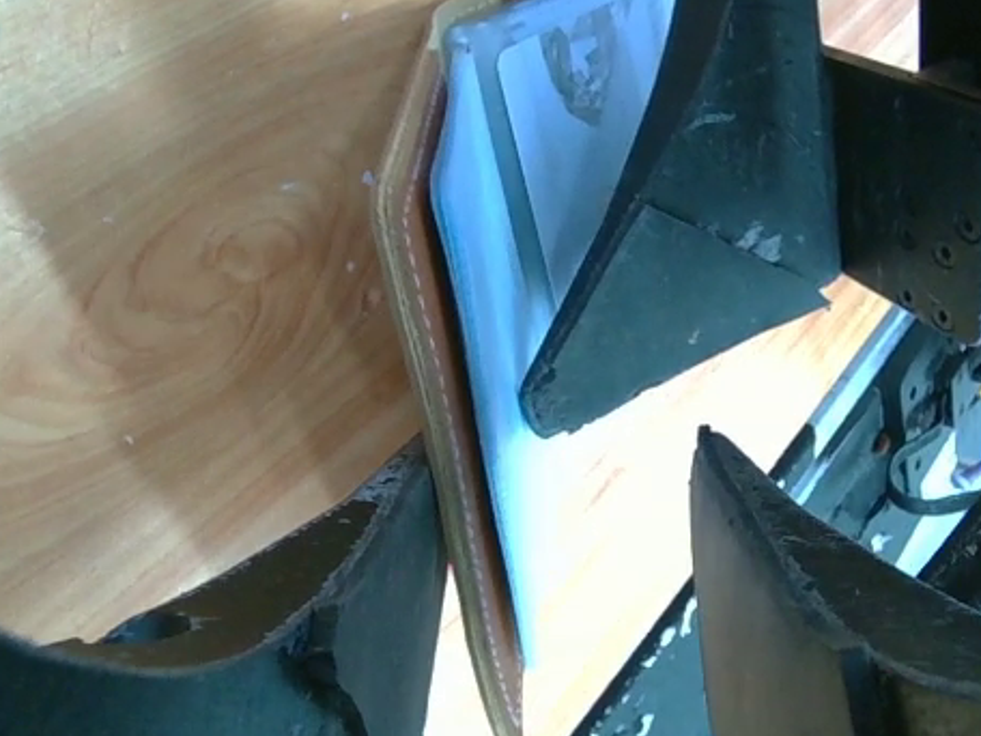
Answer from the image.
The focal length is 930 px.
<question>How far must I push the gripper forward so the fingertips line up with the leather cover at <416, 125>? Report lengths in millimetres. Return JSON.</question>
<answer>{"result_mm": 56}</answer>
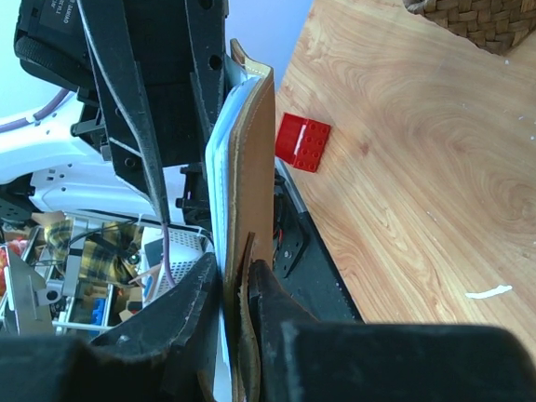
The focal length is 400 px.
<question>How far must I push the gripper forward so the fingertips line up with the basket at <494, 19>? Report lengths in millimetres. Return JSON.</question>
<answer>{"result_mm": 179}</answer>
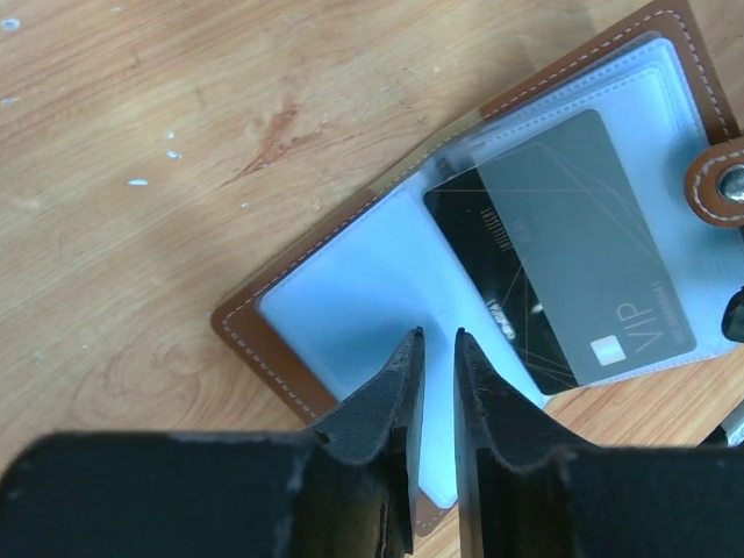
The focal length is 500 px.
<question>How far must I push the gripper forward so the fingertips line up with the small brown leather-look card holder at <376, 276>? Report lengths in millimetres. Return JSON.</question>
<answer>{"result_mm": 11}</answer>
